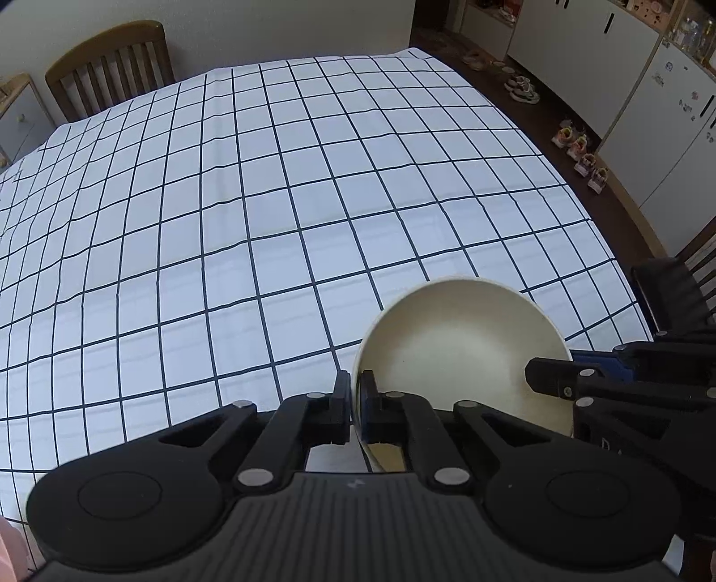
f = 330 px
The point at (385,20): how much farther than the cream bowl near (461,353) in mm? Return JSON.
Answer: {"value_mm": 640}
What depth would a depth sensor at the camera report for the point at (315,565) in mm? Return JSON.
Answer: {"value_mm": 37}
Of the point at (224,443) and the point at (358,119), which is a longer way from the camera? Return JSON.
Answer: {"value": "point at (358,119)"}
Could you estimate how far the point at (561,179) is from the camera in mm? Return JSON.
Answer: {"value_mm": 287}
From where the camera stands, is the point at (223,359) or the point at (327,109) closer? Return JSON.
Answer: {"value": "point at (223,359)"}
